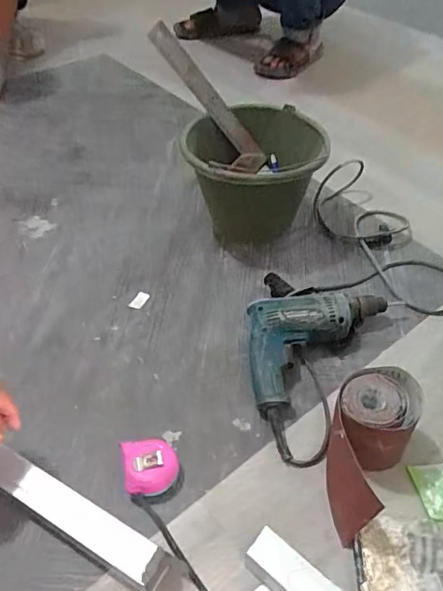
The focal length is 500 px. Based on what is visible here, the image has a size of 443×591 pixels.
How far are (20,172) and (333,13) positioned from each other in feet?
2.997

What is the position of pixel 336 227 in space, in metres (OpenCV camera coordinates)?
(0.219, -0.129, 0.956)

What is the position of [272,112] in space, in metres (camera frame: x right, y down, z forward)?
(0.090, -0.324, 0.905)

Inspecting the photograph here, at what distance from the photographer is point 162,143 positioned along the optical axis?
1210mm

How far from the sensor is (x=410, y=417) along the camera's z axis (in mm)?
557

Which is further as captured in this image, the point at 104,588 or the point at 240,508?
the point at 240,508

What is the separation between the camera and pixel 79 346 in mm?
767

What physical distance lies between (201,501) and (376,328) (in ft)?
1.214

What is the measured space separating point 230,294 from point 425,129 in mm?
742

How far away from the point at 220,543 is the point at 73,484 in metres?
0.188

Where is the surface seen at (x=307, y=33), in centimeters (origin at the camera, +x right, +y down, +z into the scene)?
(22.2, -67.5, 132.2)

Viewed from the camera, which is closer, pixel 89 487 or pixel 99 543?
pixel 99 543

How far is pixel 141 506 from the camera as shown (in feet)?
1.923

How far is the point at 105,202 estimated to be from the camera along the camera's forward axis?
3.361 ft

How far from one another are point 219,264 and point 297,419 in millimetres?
318

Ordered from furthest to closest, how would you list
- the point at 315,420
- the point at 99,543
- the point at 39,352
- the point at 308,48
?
the point at 308,48 → the point at 39,352 → the point at 315,420 → the point at 99,543

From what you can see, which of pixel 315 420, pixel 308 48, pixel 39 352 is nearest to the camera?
pixel 315 420

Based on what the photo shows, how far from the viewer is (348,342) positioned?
29.40 inches

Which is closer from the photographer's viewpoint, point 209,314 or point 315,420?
point 315,420

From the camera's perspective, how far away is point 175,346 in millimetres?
752

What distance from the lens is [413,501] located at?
22.92 inches

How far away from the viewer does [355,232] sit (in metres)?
0.943

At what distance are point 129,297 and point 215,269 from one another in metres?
0.152
